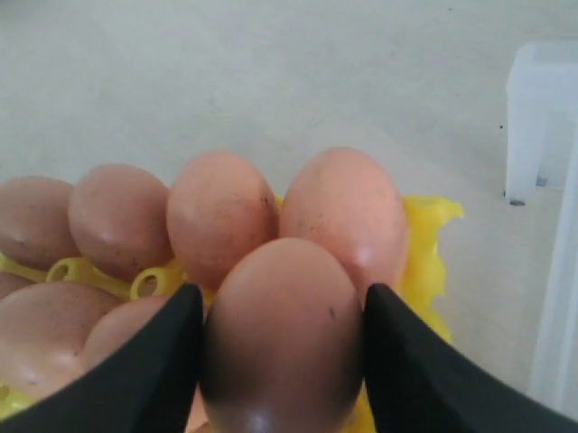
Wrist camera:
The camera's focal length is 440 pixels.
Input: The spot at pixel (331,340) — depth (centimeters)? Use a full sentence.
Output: The spot at pixel (331,340) lies at roughly 10.1 cm from the camera.
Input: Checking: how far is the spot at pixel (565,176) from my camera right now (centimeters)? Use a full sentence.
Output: The estimated depth of the spot at pixel (565,176) from the camera is 17.1 cm.
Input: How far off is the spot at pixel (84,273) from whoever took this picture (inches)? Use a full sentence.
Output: The z-distance from the camera to the spot at pixel (84,273) is 7.4 in.
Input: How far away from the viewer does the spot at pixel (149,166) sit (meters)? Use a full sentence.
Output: Seen from the camera, the spot at pixel (149,166) lies at a depth of 0.281 m.
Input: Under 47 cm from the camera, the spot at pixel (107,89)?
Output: yes
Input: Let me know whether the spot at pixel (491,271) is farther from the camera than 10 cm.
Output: yes
